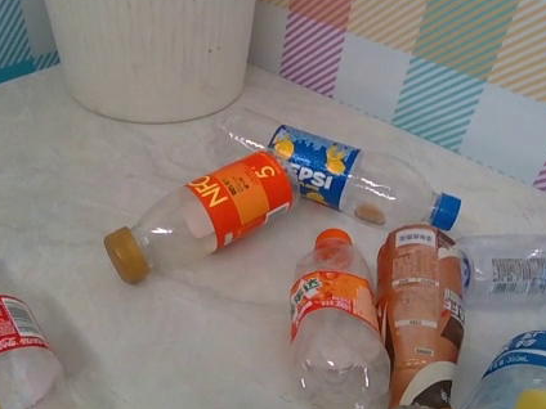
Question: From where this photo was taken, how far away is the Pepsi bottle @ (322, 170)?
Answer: Approx. 44.2 cm

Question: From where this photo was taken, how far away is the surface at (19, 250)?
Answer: Approx. 39.9 cm

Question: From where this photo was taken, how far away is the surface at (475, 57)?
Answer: Approx. 54.3 cm

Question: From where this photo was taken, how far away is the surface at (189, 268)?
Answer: Approx. 40.3 cm

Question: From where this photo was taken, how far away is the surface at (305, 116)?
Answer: Approx. 61.2 cm

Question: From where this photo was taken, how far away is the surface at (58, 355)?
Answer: Approx. 32.9 cm

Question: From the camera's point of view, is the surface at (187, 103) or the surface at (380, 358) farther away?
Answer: The surface at (187, 103)

